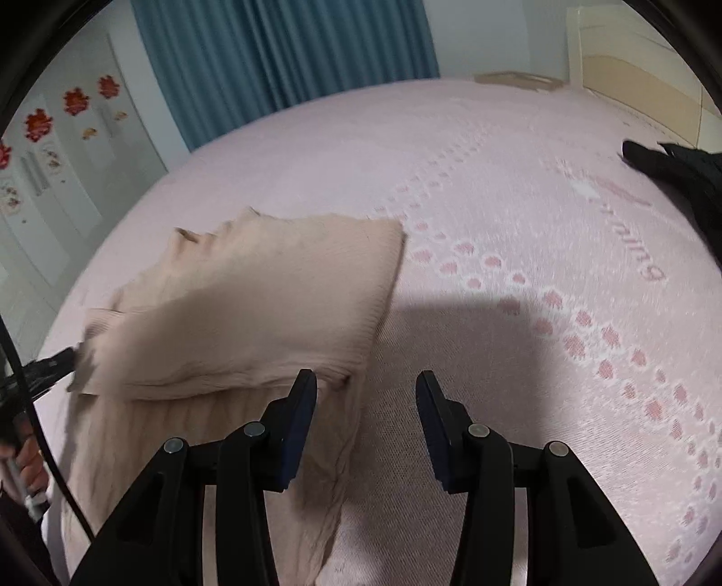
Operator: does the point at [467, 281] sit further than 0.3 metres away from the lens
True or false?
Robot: False
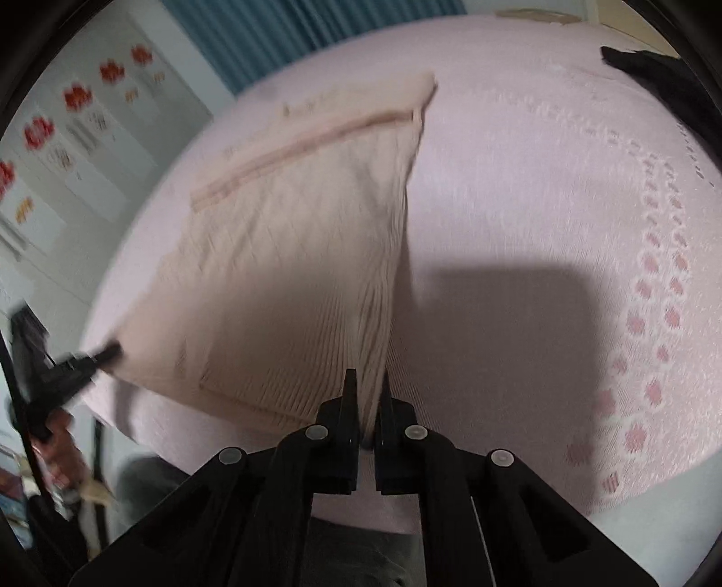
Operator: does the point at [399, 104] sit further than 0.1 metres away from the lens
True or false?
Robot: True
